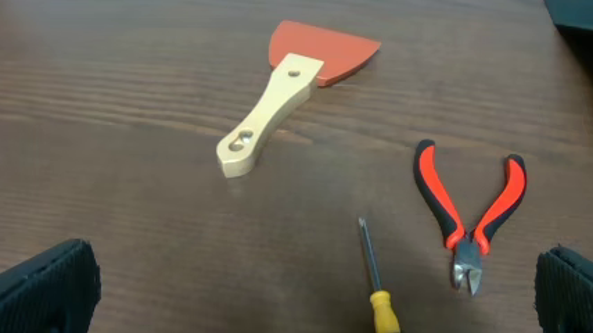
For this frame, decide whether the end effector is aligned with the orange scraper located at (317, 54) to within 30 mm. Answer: no
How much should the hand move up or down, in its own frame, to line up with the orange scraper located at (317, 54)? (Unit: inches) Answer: It's 2.2 in down in the gripper's frame.
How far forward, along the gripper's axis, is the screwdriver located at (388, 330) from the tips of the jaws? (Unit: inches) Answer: Something like 3.0 in.
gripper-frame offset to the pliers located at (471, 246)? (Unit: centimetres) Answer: Move the gripper 8.7 cm right, 10.8 cm down and 12.3 cm forward.
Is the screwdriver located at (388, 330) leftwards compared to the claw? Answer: no
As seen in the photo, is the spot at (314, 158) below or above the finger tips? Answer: The spot at (314, 158) appears above the finger tips in the photo.
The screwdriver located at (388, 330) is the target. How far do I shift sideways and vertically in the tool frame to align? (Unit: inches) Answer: It's 1.4 in right and 4.6 in down.
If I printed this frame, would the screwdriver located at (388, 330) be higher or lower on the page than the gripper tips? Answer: In the frame, the screwdriver located at (388, 330) appears lower than the gripper tips.
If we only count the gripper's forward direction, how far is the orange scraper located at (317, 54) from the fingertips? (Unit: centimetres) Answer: 29.7 cm more.
